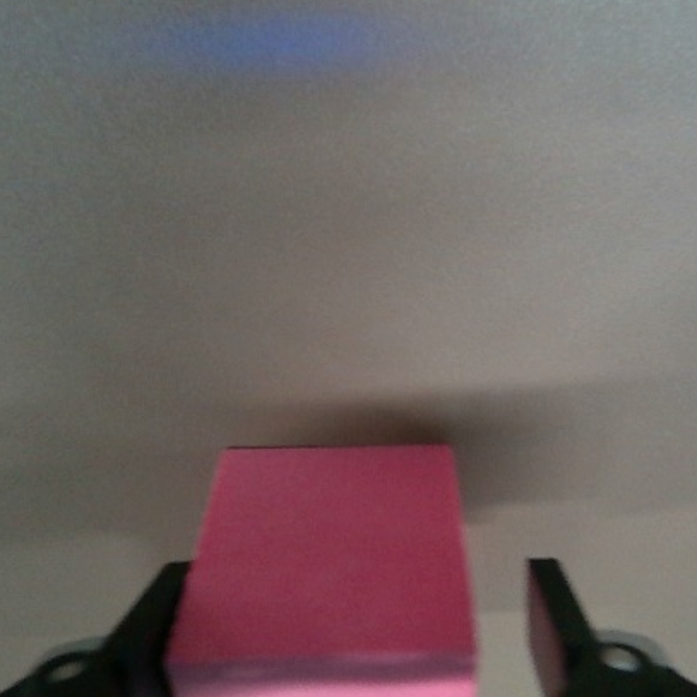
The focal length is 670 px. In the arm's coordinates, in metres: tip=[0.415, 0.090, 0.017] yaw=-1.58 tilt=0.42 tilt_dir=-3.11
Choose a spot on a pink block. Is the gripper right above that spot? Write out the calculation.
Pink block: at (322, 629)
Going straight down, the gripper lands at: (366, 514)
Error right in the picture ≈ -0.005 m
Error up in the picture ≈ 0.026 m (measured in the arm's xy plane; from this camera angle, the point appears below the landing spot)
Picture right, in the arm's axes = (cos(yaw), sin(yaw)) = (cos(-1.58), sin(-1.58)) = (-0.009, -1.000)
Picture up, in the arm's axes = (-sin(yaw), cos(yaw)) = (1.000, -0.009)
Move = error right × picture right + error up × picture up = -0.005 × (-0.009, -1.000) + 0.026 × (1.000, -0.009) = (0.026, 0.005) m
New position = tip + move = (0.415, 0.090) + (0.026, 0.005) = (0.441, 0.095) m
Length of the move = √(0.026² + 0.005²) = 0.026 m
Lined up (within 0.02 m)? 0.026 ≥ 0.02, so no
